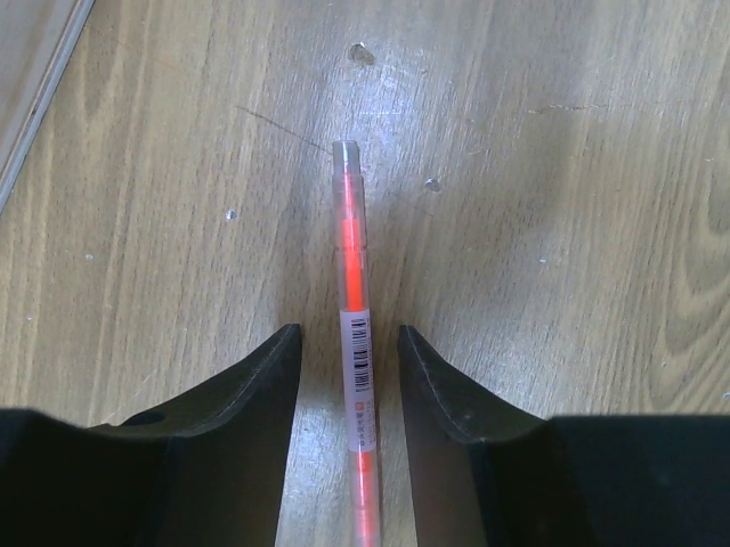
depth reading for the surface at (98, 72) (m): 0.146
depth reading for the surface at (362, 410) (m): 0.155
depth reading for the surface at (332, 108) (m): 0.144
